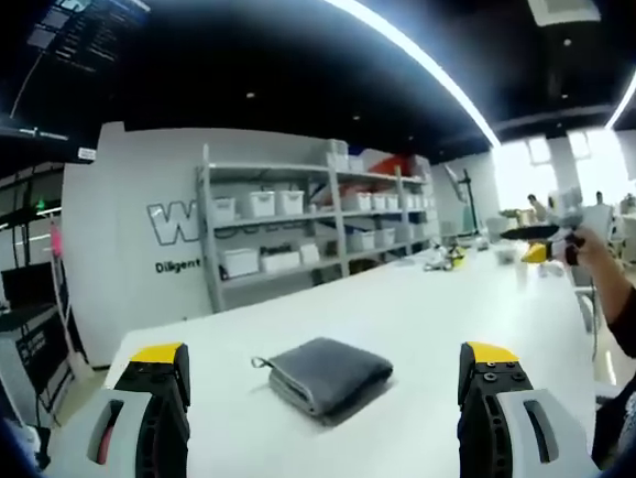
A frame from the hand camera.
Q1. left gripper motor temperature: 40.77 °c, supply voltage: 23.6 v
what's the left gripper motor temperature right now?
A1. the left gripper motor is at 40.77 °c.

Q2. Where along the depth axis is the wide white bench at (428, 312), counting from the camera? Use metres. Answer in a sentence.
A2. It's about 0.645 metres away.

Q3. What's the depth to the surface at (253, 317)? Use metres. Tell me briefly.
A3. Maybe 0.844 metres.

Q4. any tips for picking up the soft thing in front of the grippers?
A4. pinch an edge or corner gently

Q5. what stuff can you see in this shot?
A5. grey cloth, white table, two grippers, shelves, white bins, people

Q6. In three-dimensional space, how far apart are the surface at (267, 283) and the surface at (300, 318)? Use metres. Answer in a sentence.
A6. They're about 2.259 metres apart.

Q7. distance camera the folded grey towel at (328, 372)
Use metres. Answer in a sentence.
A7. I'd say 0.341 metres.

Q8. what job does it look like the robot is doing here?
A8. it looks like the robot is about to fold or unfold a cloth with its two grippers.

